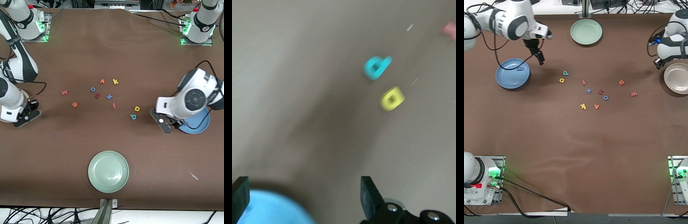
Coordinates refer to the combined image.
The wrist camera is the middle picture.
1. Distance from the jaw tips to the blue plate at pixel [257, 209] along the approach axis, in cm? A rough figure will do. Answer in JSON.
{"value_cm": 8}
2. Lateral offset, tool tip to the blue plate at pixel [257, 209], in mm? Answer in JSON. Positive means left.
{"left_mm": 70}
